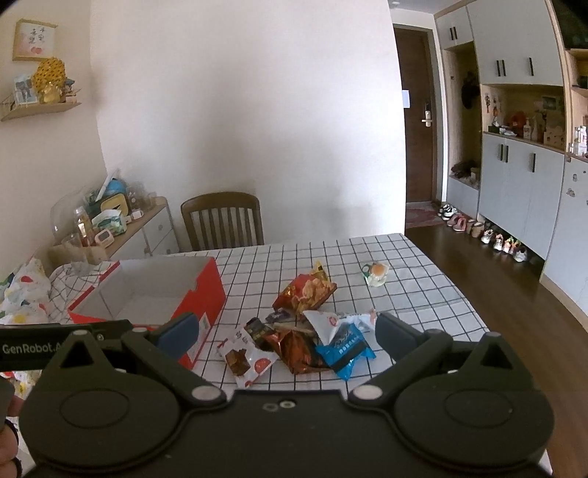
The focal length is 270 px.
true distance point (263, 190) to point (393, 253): 83 cm
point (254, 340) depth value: 42 cm
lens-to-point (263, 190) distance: 132 cm
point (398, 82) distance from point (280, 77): 57 cm
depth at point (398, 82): 106 cm
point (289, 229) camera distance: 142 cm
